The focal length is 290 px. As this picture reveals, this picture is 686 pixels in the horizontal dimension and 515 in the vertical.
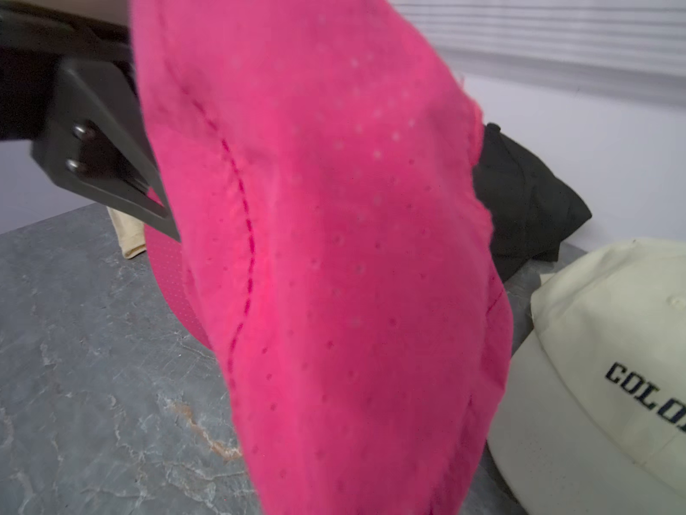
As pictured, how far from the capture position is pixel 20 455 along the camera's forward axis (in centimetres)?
23.2

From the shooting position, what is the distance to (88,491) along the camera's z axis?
0.702 feet

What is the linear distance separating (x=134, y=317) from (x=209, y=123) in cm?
34.6

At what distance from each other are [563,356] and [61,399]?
0.43 m

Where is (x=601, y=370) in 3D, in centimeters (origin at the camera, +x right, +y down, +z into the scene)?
(18.7, 7.6, 20.6)

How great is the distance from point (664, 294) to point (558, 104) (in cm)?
26.7

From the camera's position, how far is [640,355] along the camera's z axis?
0.608 ft

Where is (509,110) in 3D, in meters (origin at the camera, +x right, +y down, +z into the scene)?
(0.231, -0.191, 0.391)

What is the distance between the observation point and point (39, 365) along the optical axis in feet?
0.94

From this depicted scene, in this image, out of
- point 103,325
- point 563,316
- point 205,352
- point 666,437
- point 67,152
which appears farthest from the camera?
point 103,325

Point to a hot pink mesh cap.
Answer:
(335,268)

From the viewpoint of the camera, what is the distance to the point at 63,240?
0.44 metres

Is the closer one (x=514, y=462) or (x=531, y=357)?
(x=514, y=462)

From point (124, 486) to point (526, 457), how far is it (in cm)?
28.8

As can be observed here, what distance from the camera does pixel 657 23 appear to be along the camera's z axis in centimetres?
26.8

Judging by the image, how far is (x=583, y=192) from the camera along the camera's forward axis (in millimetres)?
361

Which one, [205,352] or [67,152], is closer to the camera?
[67,152]

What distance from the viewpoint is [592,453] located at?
195 millimetres
